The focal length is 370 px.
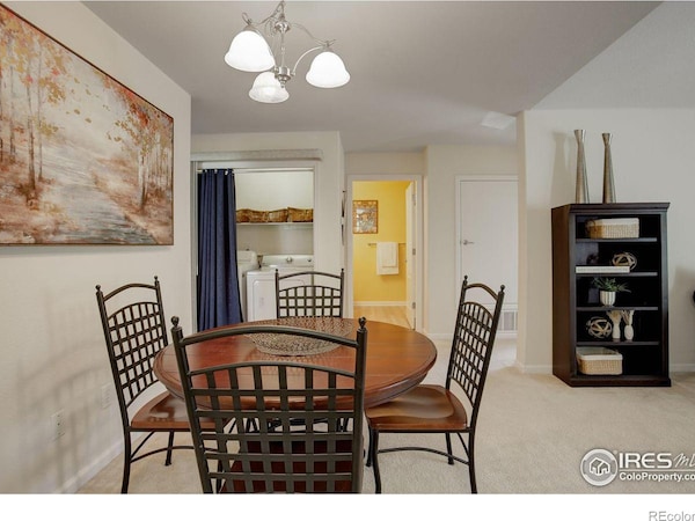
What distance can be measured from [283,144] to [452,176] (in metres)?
2.03

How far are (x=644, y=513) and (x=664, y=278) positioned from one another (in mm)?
2443

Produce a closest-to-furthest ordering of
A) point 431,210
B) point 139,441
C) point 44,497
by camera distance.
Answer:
point 44,497 < point 139,441 < point 431,210

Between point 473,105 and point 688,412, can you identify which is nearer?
point 688,412

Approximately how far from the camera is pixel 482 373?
1.47 m

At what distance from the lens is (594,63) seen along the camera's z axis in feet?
8.00

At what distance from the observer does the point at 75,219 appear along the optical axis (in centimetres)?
169

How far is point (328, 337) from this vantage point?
0.78 m

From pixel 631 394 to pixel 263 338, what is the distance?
2849mm

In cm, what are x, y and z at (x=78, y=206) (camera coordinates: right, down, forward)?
(-123, -25, 170)

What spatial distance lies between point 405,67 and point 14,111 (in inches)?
79.6

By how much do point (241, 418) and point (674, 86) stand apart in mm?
3732

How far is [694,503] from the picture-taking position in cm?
111

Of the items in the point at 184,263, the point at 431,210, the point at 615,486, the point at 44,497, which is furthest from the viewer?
the point at 431,210

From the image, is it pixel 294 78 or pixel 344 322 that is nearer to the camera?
pixel 344 322

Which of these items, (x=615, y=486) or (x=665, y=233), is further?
(x=665, y=233)

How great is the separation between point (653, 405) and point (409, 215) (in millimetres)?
3304

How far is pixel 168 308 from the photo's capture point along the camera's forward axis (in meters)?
2.55

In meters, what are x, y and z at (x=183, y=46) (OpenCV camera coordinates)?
(-0.94, -1.23, 2.14)

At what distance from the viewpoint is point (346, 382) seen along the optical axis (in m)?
1.13

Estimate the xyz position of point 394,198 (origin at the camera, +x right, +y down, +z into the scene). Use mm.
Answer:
(881, -1158, 6871)

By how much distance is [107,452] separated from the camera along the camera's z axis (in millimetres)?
1947

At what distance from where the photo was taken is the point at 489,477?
1.77 meters
